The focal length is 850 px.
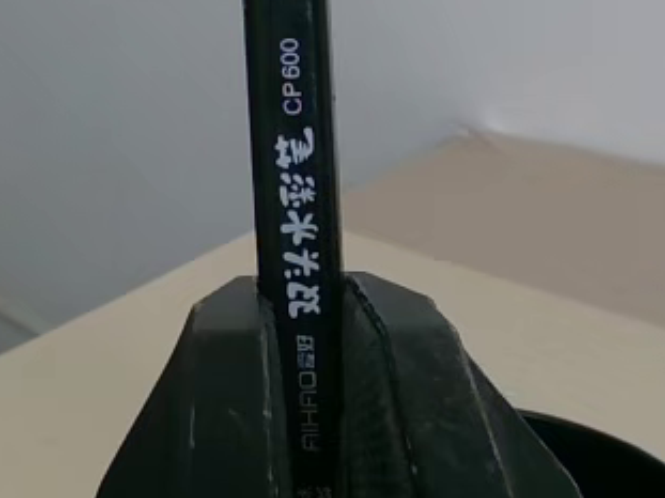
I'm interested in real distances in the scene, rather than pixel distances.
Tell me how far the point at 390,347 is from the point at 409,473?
0.015m

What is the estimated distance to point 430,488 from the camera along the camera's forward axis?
6.3 centimetres

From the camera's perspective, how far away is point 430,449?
6.6 centimetres

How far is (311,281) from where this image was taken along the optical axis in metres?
0.091

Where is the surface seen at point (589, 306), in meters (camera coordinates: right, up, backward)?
(0.124, -0.028, -0.431)

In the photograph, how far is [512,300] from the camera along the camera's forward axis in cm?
43.9

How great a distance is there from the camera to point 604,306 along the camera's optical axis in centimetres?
43.0

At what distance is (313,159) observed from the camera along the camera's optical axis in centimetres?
9.2

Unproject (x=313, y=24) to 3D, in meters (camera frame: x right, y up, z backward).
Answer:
(-0.002, 0.024, -0.091)

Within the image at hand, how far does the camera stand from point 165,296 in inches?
17.97

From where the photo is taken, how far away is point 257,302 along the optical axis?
8.8 centimetres

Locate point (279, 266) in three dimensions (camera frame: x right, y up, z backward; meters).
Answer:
(-0.006, -0.002, -0.091)

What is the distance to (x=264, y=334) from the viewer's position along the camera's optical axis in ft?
0.266
